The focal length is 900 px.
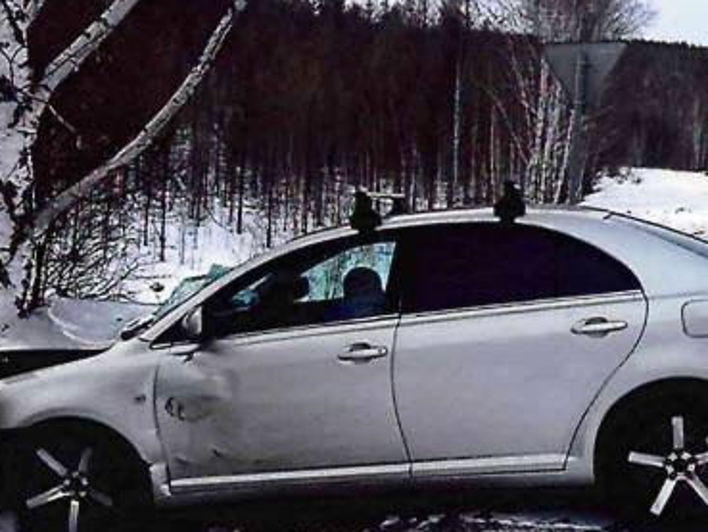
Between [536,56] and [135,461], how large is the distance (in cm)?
2317

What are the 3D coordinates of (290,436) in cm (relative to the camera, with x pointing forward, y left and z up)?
(426, 29, -80)

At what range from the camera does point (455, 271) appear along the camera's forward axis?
422 cm

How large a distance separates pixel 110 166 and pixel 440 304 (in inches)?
146

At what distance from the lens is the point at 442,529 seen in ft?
13.6

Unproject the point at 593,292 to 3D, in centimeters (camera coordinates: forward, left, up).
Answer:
(403, -110, -12)

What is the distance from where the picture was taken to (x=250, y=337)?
4.35 metres

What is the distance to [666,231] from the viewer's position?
4.44 metres

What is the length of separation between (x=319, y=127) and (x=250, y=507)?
136 ft

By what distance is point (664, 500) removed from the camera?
3.89m

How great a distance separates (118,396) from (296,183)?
40.6 m

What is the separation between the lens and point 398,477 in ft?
13.8

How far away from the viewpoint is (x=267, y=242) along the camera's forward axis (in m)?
29.7

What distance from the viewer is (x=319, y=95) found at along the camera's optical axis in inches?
1800

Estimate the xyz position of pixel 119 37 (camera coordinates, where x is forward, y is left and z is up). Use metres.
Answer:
(13.04, 3.26, 3.22)

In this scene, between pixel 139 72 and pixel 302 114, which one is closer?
pixel 139 72

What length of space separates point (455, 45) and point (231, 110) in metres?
14.0

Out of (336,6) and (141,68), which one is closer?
(336,6)

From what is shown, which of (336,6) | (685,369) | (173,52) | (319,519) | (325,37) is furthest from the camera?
(325,37)

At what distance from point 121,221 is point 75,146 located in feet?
5.84

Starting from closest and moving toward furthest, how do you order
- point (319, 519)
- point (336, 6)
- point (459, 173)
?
point (319, 519), point (336, 6), point (459, 173)

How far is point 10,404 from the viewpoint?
4672mm

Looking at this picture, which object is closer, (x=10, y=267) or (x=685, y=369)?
(x=685, y=369)
